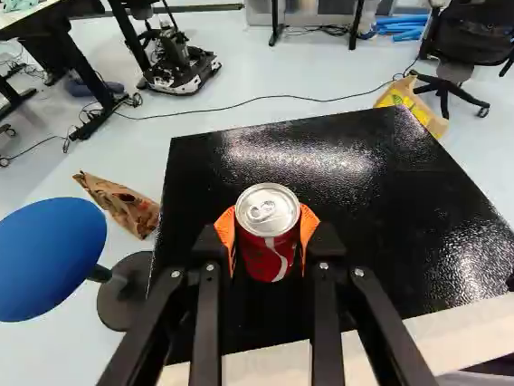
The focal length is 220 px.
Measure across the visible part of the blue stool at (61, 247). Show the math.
Actual span ≈ 27.7 cm
Opposite edges: (57, 305), (66, 197)
Span in pixels = √((66 − 57)² + (305 − 197)²) = 108 px
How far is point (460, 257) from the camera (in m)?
0.255
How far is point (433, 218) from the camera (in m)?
0.286
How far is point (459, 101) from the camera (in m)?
1.709
